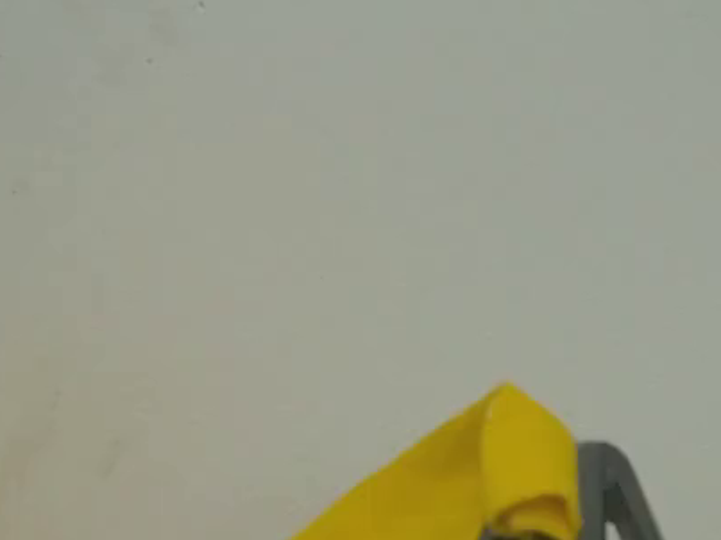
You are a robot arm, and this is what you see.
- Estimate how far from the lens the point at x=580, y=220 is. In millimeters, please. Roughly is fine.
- About 182 millimetres.
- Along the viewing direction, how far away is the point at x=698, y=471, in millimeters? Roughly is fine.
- About 180 millimetres.
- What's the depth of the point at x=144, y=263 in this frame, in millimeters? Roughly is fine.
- About 197 millimetres.
